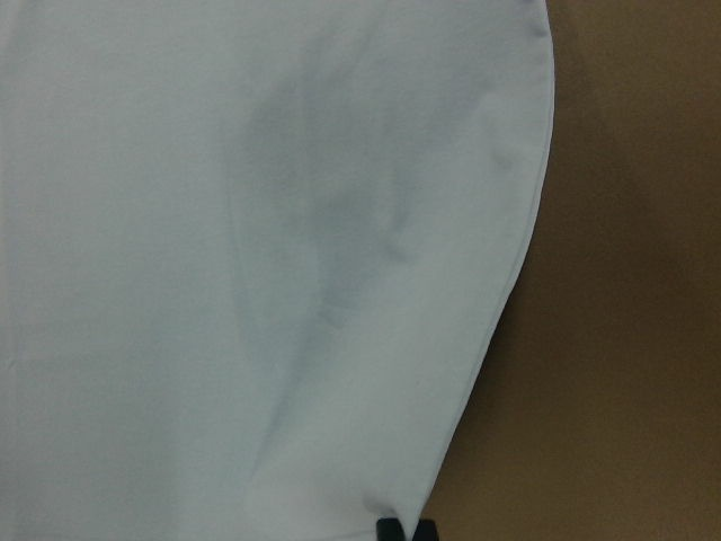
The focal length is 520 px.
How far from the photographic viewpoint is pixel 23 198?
1.178ft

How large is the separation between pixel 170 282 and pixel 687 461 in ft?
0.979

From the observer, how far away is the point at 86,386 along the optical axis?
0.335 m

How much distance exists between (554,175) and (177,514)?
29.2 centimetres

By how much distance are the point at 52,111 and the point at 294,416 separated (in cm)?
26.8

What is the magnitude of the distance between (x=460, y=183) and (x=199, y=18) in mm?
199

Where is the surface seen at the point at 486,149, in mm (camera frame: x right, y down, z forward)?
(67, -65, 282)

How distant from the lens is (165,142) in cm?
33.3

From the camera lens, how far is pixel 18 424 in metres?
0.347

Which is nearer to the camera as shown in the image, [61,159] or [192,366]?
[192,366]

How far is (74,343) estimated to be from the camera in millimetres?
340

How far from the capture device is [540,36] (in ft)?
0.915

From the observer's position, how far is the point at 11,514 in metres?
0.343

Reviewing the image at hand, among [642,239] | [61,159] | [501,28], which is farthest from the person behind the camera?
[61,159]

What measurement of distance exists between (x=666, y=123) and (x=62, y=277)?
0.371 m

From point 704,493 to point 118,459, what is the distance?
12.79 inches

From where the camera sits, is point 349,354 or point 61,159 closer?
point 349,354

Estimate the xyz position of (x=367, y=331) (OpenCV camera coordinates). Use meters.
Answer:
(0.003, 0.034, 0.283)

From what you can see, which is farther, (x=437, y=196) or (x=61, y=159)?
(x=61, y=159)

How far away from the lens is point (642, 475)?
25.4cm

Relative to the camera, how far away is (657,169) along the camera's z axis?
261 mm

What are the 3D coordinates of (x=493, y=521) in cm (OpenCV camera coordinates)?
(6.8, 13.1, 26.9)

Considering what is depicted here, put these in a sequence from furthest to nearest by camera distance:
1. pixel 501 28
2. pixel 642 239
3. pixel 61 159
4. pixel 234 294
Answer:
pixel 61 159 → pixel 234 294 → pixel 501 28 → pixel 642 239
